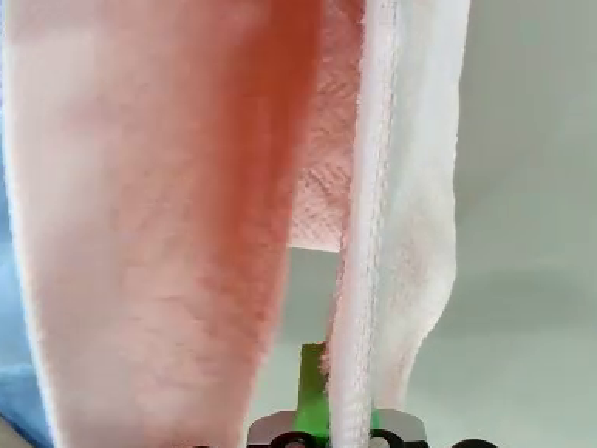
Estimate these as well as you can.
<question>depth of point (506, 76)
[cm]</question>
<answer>Approximately 42.0 centimeters</answer>
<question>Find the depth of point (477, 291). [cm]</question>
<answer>Approximately 47.7 centimeters</answer>
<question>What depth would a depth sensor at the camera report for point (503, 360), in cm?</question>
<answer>Approximately 48.7 centimeters</answer>
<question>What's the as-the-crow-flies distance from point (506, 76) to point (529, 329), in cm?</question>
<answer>Approximately 22.6 centimeters</answer>
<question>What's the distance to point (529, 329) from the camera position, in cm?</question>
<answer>Approximately 47.2 centimeters</answer>
